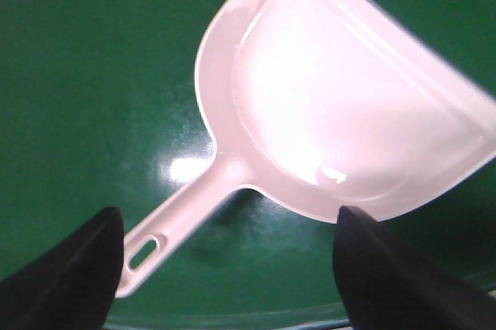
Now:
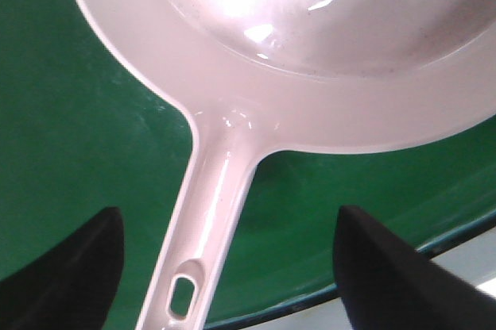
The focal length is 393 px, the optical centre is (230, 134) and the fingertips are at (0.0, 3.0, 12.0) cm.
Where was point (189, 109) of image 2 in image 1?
[218, 148]
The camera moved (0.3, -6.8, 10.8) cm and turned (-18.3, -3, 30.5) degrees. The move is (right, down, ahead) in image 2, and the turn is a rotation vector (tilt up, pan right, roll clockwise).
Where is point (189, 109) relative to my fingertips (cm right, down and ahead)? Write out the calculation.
Match in image 1: (218, 148)
Lens distortion: small
Without the rotation = (218, 148) rotated by (18.3, 3, -30.5) degrees = (213, 24)
Shift in y = 24 − 109 = -85 px
Pixels from centre = 24 − 134 = -110 px
Depth = (focal length × move down − pixels from centre × move ahead) / shift = (393 × (-6.8) − (-110) × 10.8) / (-85) = (-2672.4 − (-1188)) / (-85) = -1484.4 / (-85) = 17.5 cm
Right of the camera = (x − centre x) × depth / focal length = (189 − 230) × 17.5 / 393 = -1.8 cm
Down from the camera = (y − centre y) × depth / focal length = (109 − 134) × 17.5 / 393 = -1.1 cm
From the fingertips = (right, down, depth) − fingertips = (-1.8, -1.1, 17.5) − (0.0, 3.0, 12.0) = (-1.8, -4.1, 5.5) cm
Between the fingers? no
